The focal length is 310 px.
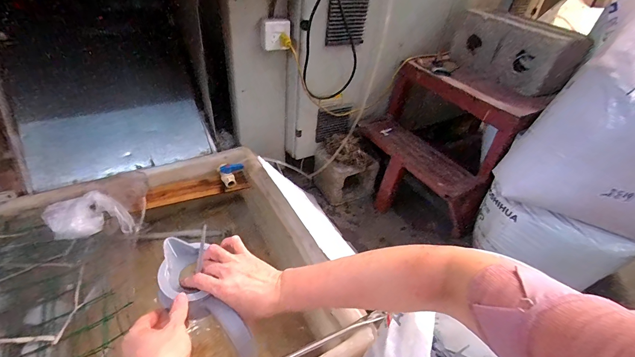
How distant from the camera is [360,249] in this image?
4.212 feet

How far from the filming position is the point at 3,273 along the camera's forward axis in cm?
76.7

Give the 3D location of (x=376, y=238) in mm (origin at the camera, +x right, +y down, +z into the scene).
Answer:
(244, 248, 1265)

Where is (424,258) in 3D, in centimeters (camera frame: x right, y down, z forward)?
(12.2, 9.1, 34.9)

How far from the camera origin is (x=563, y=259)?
822mm

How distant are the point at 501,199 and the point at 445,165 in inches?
9.23

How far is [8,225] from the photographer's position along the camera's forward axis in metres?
0.82

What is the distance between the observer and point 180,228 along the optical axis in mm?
988

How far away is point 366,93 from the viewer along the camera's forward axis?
115.5 centimetres

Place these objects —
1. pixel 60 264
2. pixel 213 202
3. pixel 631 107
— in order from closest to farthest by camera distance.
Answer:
pixel 631 107
pixel 60 264
pixel 213 202

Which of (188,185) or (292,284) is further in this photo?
(188,185)

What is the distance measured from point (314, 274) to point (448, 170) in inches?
32.88

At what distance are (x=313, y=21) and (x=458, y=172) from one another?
71.4 centimetres

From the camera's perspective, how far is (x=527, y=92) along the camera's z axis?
104.8cm

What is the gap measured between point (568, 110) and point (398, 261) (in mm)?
703

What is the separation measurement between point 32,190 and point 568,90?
147.8 centimetres

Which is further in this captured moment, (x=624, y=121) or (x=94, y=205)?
(x=94, y=205)

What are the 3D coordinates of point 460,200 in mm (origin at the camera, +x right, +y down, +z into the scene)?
(506, 79, 1084)

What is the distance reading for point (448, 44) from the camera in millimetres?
1428

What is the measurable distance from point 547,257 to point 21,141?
1582 millimetres

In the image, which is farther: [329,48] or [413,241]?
[413,241]

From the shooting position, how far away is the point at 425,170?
1.08 meters

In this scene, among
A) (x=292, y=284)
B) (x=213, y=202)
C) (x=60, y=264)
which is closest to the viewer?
(x=292, y=284)
